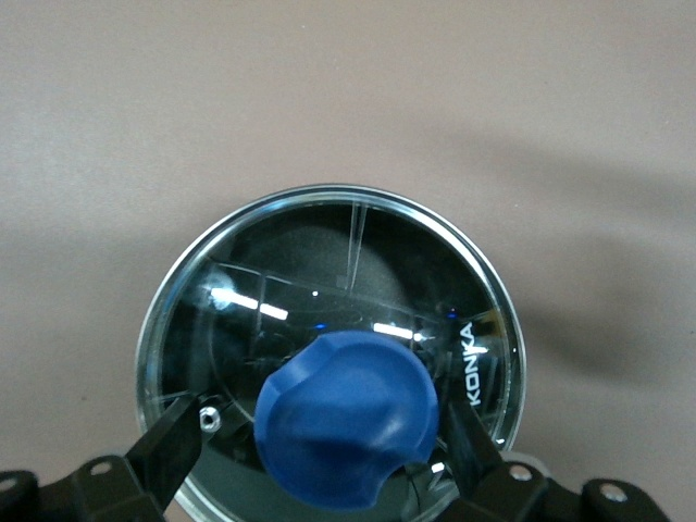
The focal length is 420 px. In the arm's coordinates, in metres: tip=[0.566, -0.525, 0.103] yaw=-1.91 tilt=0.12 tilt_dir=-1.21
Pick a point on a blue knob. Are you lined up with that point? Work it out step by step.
Blue knob: at (346, 413)
Where the gripper would land: (324, 425)
Gap right in the picture ≈ 0.006 m
Gap up in the picture ≈ 0.014 m
Picture right, in the arm's axes = (cos(yaw), sin(yaw)) = (cos(-1.91), sin(-1.91)) = (-0.333, -0.943)
Picture up, in the arm's axes = (-sin(yaw), cos(yaw)) = (0.943, -0.333)
Move = gap right * picture right + gap up * picture up = 0.006 * (-0.333, -0.943) + 0.014 * (0.943, -0.333) = (0.011, -0.010) m
Target = tip + move = (0.566, -0.525) + (0.011, -0.010) = (0.577, -0.535) m
Distance to move = sqrt(0.011^2 + (-0.010)^2) = 0.015 m
Lined up (within 0.02 m)? 0.015 < 0.02, so yes
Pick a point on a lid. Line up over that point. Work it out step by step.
Lid: at (318, 260)
Where the gripper would land: (324, 425)
Gap right in the picture ≈ -0.001 m
Gap up in the picture ≈ 0.064 m
Picture right, in the arm's axes = (cos(yaw), sin(yaw)) = (cos(-1.91), sin(-1.91)) = (-0.333, -0.943)
Picture up, in the arm's axes = (-sin(yaw), cos(yaw)) = (0.943, -0.333)
Move = gap right * picture right + gap up * picture up = -0.001 * (-0.333, -0.943) + 0.064 * (0.943, -0.333) = (0.061, -0.020) m
Target = tip + move = (0.566, -0.525) + (0.061, -0.020) = (0.627, -0.545) m
Distance to move = sqrt(0.061^2 + (-0.020)^2) = 0.064 m
Already lined up (within 0.02 m)? 0.064 >= 0.02, so no
